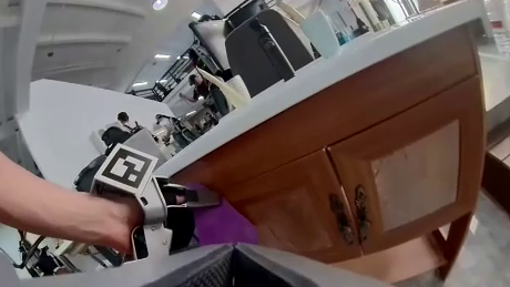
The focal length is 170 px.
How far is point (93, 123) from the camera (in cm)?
300.6
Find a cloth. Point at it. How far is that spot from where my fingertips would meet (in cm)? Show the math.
Where the fingertips would meet: pixel (223, 242), depth ≈ 10.7 cm
Cloth: pixel (228, 227), depth ≈ 29.4 cm
Forward = object depth - fingertip depth = 29.4 - 10.7 = 18.7 cm
Right of the fingertips ≈ -0.2 cm
Down from the fingertips ≈ 6.3 cm
Distance = √(forward² + right² + down²) = √(18.7² + (-0.2)² + 6.3²) = 19.7 cm
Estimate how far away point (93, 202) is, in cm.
16.8
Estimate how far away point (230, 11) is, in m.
4.793
